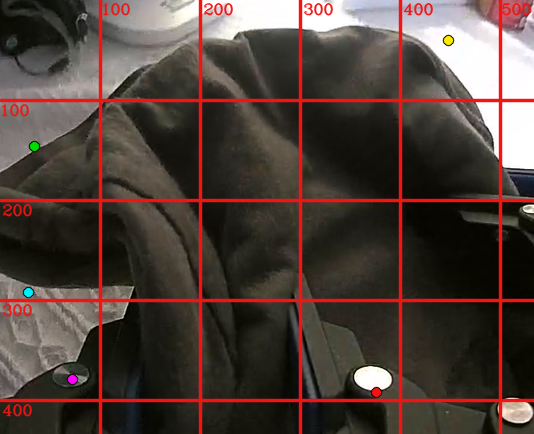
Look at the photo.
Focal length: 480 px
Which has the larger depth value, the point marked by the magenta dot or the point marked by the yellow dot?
The point marked by the yellow dot is deeper.
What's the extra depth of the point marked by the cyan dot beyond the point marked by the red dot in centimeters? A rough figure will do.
It's 8 cm deeper.
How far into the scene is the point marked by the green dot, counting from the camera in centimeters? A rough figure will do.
Approximately 20 cm.
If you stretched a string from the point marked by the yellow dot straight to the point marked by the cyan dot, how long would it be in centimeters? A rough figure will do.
Looks like 34 cm.
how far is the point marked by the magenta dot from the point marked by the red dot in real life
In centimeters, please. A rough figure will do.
Around 5 cm, point to point.
